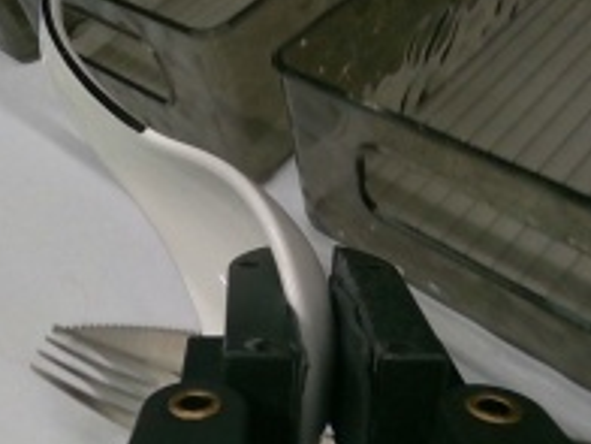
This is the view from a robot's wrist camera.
Which object has the greater depth, the surface at (140, 13) or the surface at (188, 418)?
The surface at (140, 13).
Which object has the greater depth, the surface at (324, 155) or the surface at (429, 209)?
The surface at (429, 209).
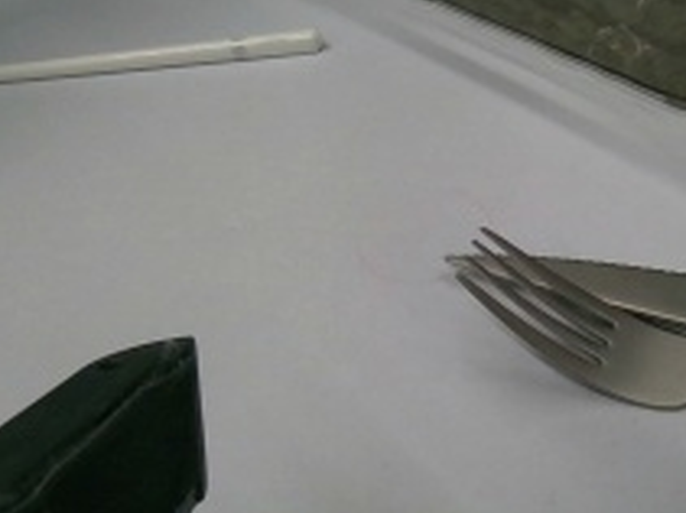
Which object has the greater depth, the surface at (453, 339) or the surface at (242, 112)?
The surface at (242, 112).
Which object has the greater depth, the surface at (297, 293) or the surface at (79, 394)?
The surface at (297, 293).
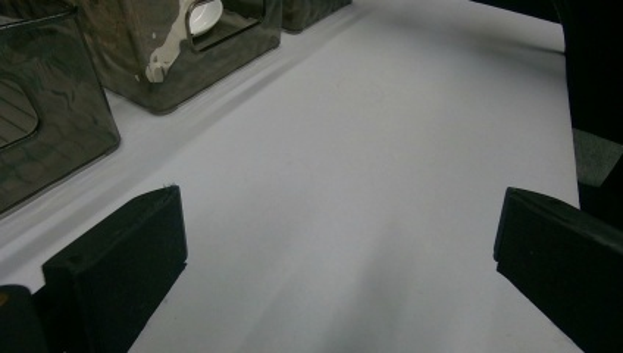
Which object has the greater depth, the surface at (401, 81) or the surface at (203, 214)?
The surface at (401, 81).
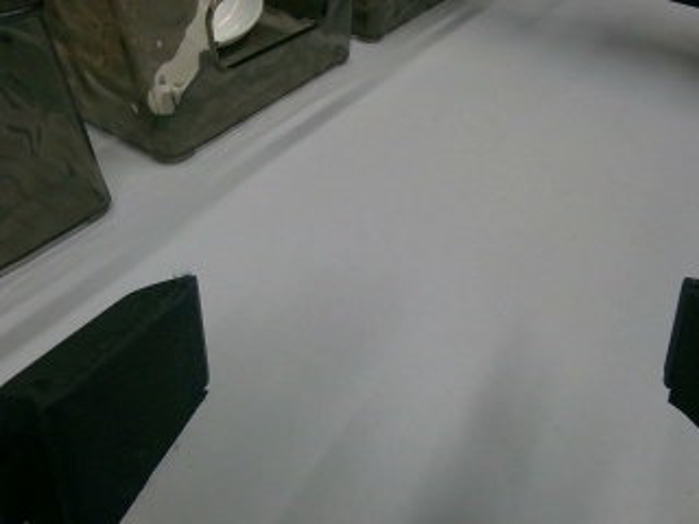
Which object has the greater depth, the surface at (507, 435) or the surface at (202, 99)?
The surface at (202, 99).
